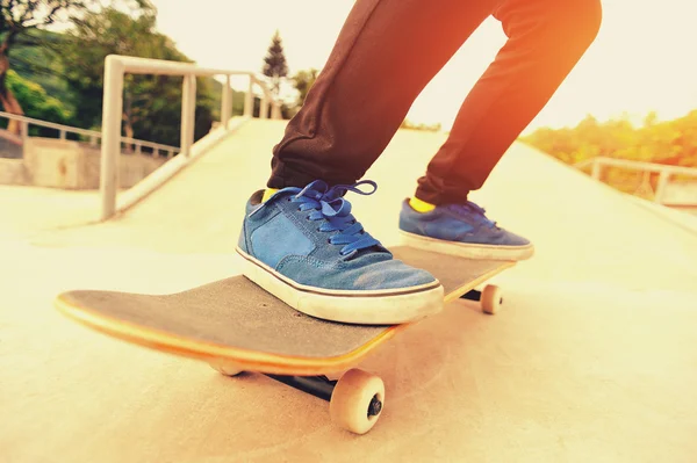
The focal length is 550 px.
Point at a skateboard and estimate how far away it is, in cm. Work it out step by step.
Position in the image: (274, 330)
Endpoints: (58, 309), (494, 312)
Size in the image = √((494 − 58)² + (312 − 309)²) = 436 px
Real size ≈ 38.9 cm
Distance = focal length × real size / size in the image = 550 × 38.9 / 436 = 49.1 cm
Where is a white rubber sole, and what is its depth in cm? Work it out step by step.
Position in the image: (349, 299)
Endpoints: (244, 274), (439, 311)
Size in the image = √((439 − 244)² + (311 − 274)²) = 198 px
Real size ≈ 19.6 cm
Distance = focal length × real size / size in the image = 550 × 19.6 / 198 = 54.4 cm
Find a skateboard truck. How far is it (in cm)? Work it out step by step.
Position in the image: (340, 395)
Endpoints: (213, 362), (382, 406)
Size in the image = √((382 − 213)² + (406 − 362)²) = 175 px
Real size ≈ 16.7 cm
Distance = focal length × real size / size in the image = 550 × 16.7 / 175 = 52.5 cm
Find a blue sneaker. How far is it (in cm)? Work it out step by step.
Position in the image: (330, 260)
Endpoints: (246, 214), (432, 313)
Size in the image = √((432 − 246)² + (313 − 214)²) = 211 px
Real size ≈ 22.4 cm
Distance = focal length × real size / size in the image = 550 × 22.4 / 211 = 58.4 cm
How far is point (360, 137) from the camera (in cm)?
62.5
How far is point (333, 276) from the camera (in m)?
0.562
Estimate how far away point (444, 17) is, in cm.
59.9
